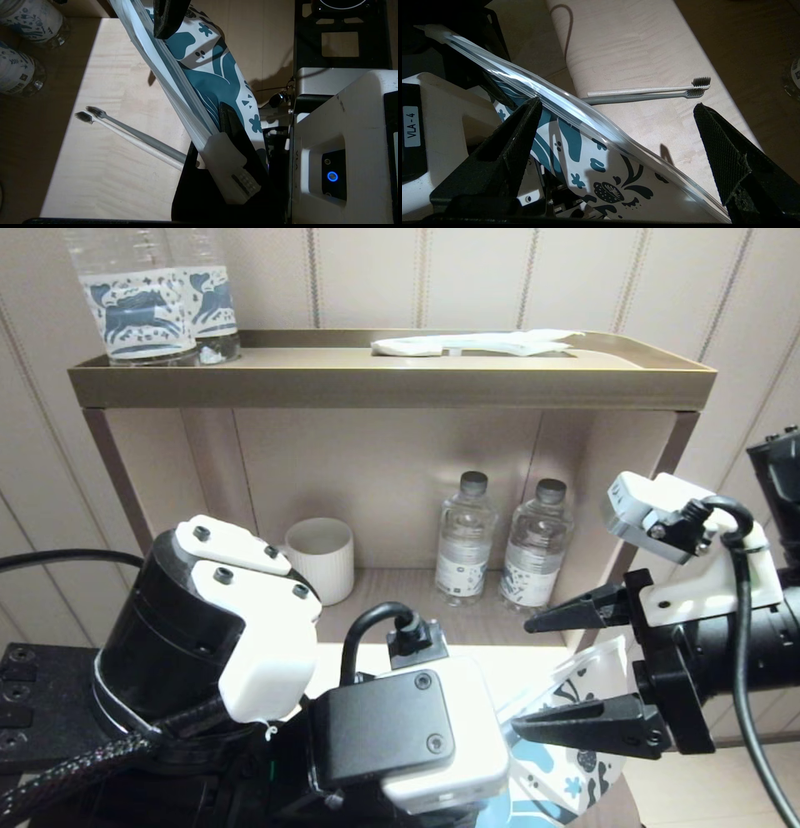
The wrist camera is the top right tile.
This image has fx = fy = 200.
hey which is further back, pixel (774,191) or pixel (749,48) Pixel (749,48).
Work out how far the white toothbrush at pixel (638,91) is from the camera's viewpoint. Measure in centimeters. Approximately 29.6 centimeters.
Say the depth of the bare shelf at pixel (650,47). Measure in centimeters. Approximately 31.9 centimeters.
Let me know the depth of pixel (768,22). Measure in centimeters. Approximately 30.3 centimeters.
